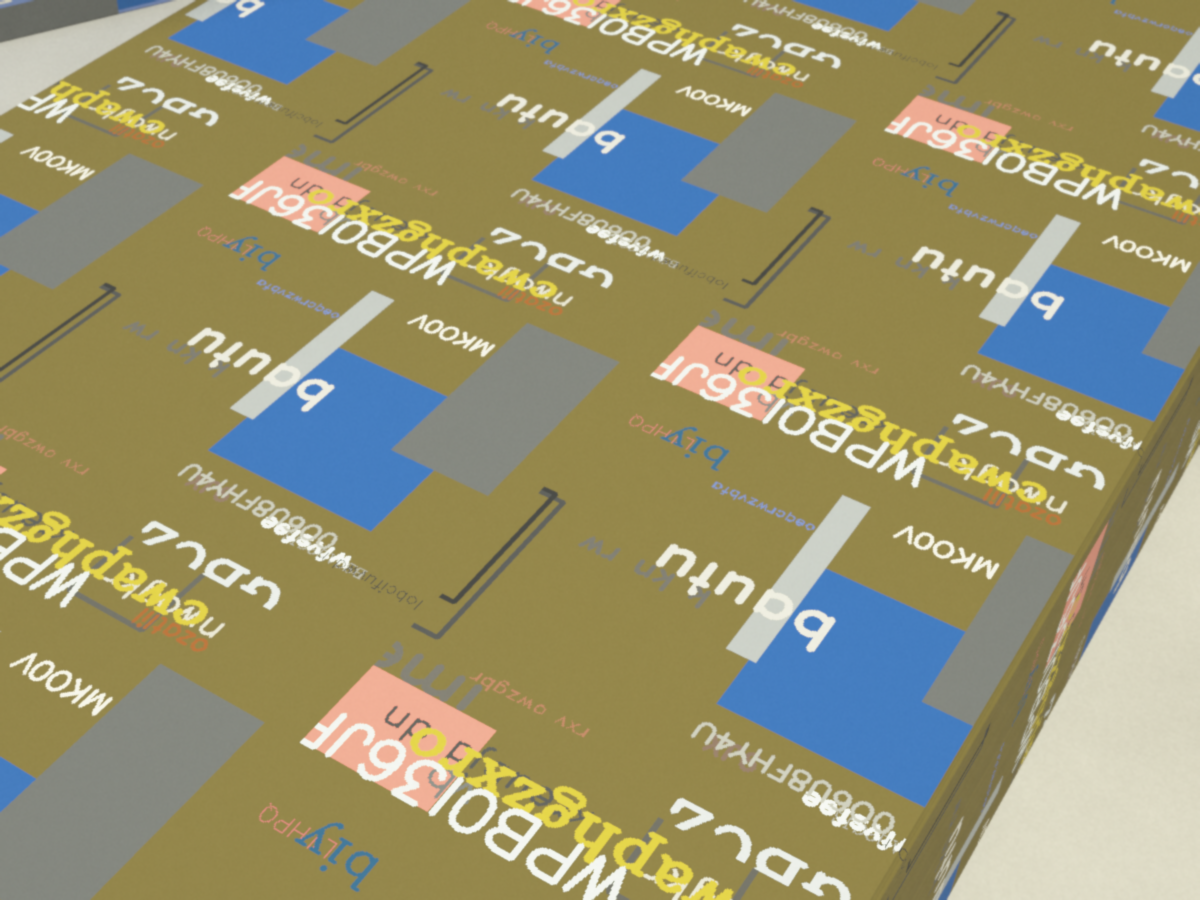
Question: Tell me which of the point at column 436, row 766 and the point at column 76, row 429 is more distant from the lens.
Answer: point at column 76, row 429

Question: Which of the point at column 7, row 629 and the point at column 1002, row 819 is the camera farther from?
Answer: point at column 1002, row 819

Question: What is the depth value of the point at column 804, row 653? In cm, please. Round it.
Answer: 21

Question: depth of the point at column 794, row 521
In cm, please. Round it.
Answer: 22

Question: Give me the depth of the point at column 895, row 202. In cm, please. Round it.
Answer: 28

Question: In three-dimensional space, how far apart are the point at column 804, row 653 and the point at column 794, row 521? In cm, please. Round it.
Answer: 2

